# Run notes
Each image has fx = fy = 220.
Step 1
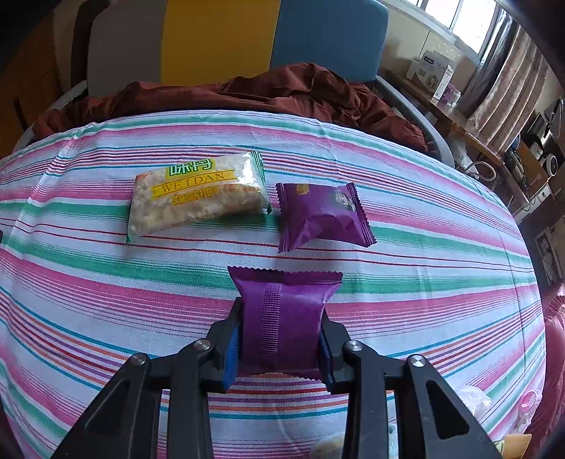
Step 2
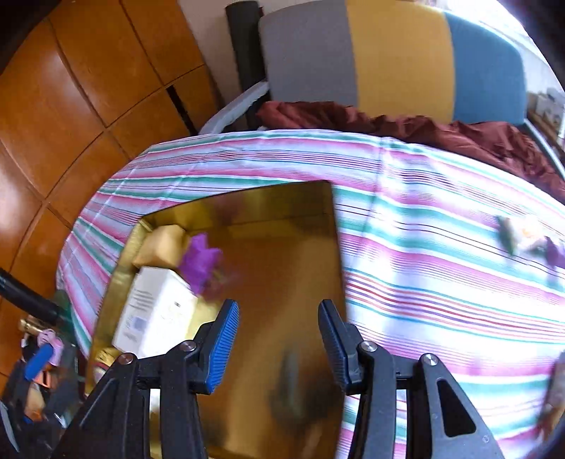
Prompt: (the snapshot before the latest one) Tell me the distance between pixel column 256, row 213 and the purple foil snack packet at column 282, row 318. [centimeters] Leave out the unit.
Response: 8.5

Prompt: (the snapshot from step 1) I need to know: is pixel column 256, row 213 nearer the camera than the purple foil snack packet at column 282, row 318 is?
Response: no

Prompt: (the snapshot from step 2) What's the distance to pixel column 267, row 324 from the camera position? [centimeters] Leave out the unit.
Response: 19.2

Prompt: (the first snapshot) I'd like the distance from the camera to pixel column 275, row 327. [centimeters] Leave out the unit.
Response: 8.7

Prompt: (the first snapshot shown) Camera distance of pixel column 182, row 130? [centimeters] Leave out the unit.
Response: 18.9

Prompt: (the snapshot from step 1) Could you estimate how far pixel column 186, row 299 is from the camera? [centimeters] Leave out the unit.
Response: 11.5

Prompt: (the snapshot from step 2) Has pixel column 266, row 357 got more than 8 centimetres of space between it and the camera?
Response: yes

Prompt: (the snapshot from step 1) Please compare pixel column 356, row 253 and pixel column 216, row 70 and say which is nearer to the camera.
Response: pixel column 356, row 253

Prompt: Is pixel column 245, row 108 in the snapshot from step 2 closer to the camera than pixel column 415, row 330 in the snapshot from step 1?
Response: no

